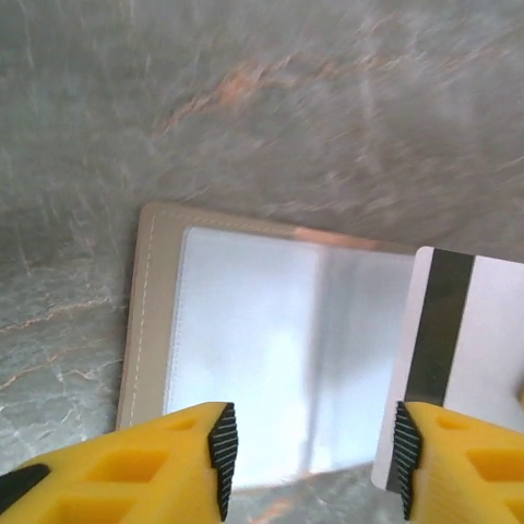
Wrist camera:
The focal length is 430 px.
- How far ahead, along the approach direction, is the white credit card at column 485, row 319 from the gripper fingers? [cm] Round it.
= 4
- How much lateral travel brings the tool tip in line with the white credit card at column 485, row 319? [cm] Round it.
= 5 to the right
